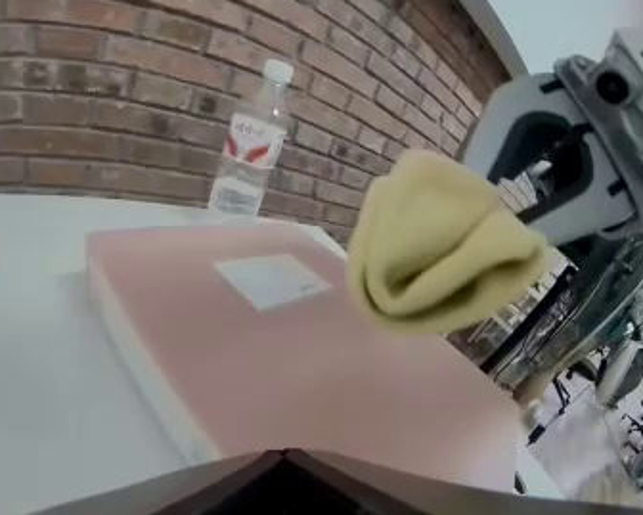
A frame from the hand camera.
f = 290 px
Q: Looking at this photo, what's the depth of the cloth at (435, 249), in cm?
A: 10.3 centimeters
Q: ok so the spot at pixel (54, 129) and the spot at pixel (161, 165), which one is further away from the camera in this shot
A: the spot at pixel (161, 165)
Q: Which is at a greater distance from the camera, the spot at pixel (100, 125) or the spot at pixel (410, 106)?
A: the spot at pixel (410, 106)
Q: Distance from the cloth at (435, 249) to the spot at pixel (410, 106), in cm?
A: 88.4 centimeters
Q: distance camera the spot at pixel (171, 284)
Answer in cm.
A: 16.7 centimeters
